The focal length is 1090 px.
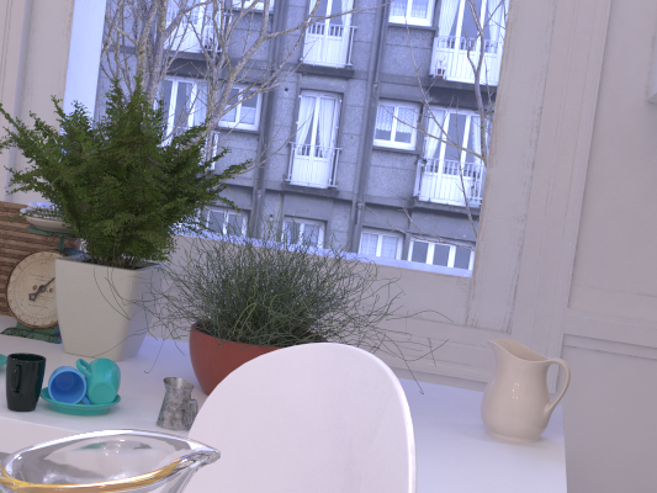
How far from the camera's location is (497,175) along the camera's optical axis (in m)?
2.42

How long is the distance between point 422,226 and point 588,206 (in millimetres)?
3433

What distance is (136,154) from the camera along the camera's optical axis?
1853 mm

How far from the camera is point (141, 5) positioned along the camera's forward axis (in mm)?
4340

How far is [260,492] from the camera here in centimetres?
127

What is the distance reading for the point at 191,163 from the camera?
206 centimetres

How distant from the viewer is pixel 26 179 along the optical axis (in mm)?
1979

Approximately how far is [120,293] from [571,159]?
1014mm

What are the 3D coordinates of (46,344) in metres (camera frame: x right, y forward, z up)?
(-0.53, 2.07, -0.18)

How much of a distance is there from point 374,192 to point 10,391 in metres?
4.33

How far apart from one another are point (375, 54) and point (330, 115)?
397mm

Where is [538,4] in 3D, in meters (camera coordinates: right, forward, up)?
(0.46, 2.38, 0.53)

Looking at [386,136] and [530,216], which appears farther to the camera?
[386,136]

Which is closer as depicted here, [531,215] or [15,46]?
[531,215]

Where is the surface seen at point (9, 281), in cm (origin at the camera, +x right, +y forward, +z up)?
(-62, 214, -7)

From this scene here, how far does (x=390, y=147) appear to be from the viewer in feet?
19.0

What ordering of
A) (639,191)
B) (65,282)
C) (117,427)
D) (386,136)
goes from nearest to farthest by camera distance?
(117,427)
(65,282)
(639,191)
(386,136)

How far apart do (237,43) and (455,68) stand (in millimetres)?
1194

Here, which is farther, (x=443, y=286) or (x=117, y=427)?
(x=443, y=286)

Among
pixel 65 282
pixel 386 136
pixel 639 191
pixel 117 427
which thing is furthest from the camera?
pixel 386 136

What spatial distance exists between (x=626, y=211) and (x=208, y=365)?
3.41 ft

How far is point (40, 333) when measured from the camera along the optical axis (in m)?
2.11

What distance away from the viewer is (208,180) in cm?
213
